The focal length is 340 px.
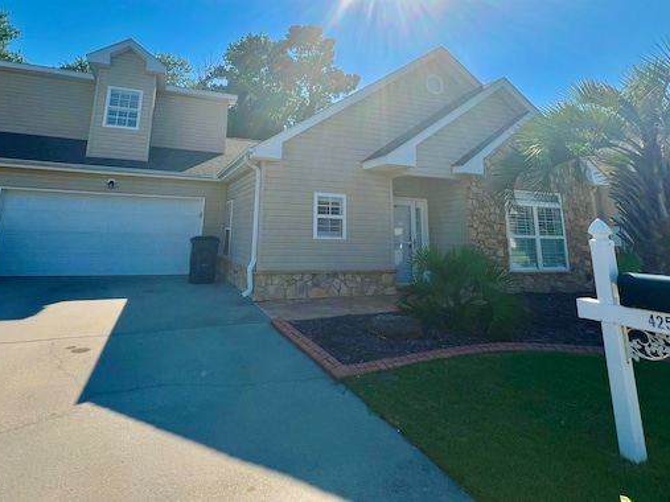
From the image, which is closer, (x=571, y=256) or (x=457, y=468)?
(x=457, y=468)

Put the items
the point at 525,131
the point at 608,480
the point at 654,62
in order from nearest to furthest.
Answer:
the point at 608,480 → the point at 654,62 → the point at 525,131

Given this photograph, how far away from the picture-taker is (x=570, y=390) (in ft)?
11.8

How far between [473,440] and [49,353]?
5.20m

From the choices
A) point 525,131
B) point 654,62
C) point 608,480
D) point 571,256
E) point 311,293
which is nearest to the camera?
point 608,480

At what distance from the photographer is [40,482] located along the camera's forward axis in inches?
88.1

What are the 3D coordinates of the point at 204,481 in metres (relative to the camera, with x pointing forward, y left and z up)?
(2.27, 0.86, -1.52)

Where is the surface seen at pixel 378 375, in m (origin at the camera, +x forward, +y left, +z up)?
(3.92, -0.51, -1.44)

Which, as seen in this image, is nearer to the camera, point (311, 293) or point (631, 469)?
point (631, 469)

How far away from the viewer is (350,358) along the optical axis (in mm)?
4460

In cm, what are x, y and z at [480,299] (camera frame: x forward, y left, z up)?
(560, -241, -80)

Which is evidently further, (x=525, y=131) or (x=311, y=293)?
(x=311, y=293)

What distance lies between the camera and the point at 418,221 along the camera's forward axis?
34.6 feet

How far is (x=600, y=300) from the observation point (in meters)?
2.61

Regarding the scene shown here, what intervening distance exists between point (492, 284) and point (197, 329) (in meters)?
4.97

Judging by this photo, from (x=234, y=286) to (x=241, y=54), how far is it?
25.2 m

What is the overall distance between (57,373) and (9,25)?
31.8 m

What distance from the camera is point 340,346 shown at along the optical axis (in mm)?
4897

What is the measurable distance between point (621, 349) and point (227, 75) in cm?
3169

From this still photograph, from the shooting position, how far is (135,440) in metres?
2.73

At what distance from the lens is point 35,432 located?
2.80 metres

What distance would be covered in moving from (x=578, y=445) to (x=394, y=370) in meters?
1.87

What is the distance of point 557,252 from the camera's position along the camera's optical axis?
32.5 ft
